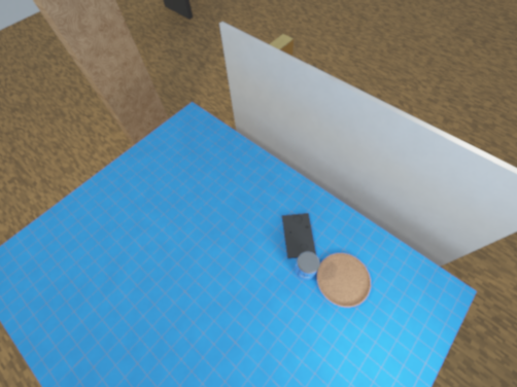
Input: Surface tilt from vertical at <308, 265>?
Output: 90°
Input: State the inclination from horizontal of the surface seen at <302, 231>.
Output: 1°
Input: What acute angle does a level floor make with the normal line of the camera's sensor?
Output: 61°
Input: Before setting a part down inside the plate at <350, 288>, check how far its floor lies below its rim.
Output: 16 millimeters
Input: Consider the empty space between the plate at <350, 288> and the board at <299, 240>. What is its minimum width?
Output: 31 millimeters
